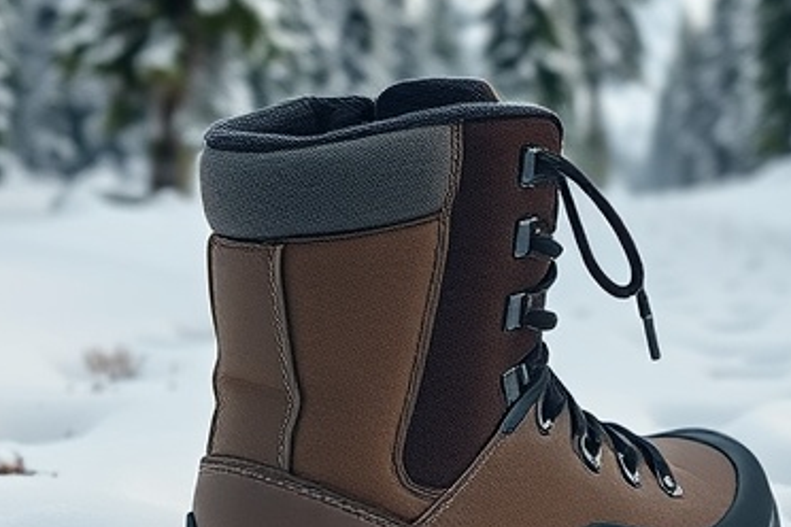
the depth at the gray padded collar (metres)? 0.582 meters.
